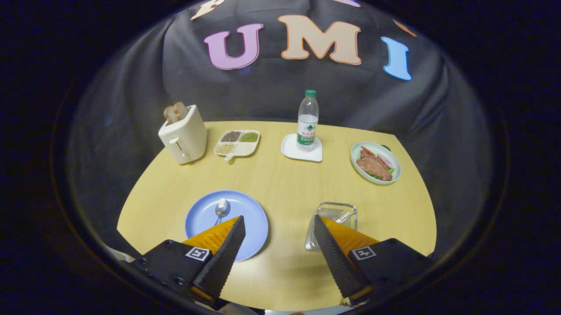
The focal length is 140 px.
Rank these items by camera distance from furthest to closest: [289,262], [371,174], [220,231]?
[371,174], [289,262], [220,231]

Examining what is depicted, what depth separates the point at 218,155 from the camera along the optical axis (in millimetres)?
490

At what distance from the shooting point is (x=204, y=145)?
0.502 m

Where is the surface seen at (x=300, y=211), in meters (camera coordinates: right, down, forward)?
(0.044, 0.137, 0.337)

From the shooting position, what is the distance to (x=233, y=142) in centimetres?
51.5

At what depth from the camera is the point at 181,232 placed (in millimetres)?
271

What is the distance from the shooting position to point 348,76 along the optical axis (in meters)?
0.427

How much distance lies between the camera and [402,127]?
52.3cm

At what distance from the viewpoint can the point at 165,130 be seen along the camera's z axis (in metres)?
0.345

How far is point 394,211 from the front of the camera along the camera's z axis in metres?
0.302

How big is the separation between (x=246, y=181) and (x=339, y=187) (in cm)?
26.7

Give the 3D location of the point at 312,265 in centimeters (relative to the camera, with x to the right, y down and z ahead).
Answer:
(6.4, 25.6, 22.8)

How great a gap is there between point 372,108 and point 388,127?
0.496 ft

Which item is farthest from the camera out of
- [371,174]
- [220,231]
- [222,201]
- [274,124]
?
[274,124]

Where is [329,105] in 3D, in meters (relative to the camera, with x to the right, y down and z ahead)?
(0.206, -0.291, 0.562)

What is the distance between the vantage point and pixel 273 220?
32.0 cm

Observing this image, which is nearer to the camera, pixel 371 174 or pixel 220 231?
pixel 220 231

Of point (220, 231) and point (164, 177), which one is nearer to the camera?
point (220, 231)

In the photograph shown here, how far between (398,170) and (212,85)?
34.90 inches

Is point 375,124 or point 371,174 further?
point 375,124

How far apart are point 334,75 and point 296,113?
272 mm

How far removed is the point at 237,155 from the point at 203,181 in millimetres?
150

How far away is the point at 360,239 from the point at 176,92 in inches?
38.85
